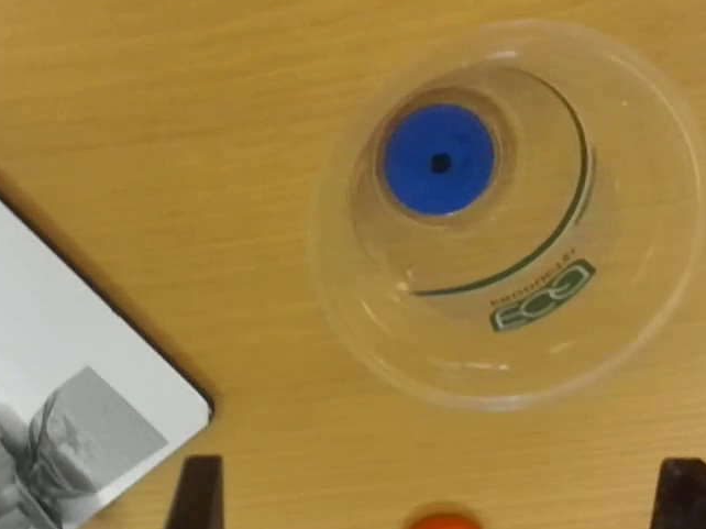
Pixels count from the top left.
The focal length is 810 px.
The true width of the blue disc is 3.9 cm.
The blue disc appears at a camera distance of 28.7 cm.
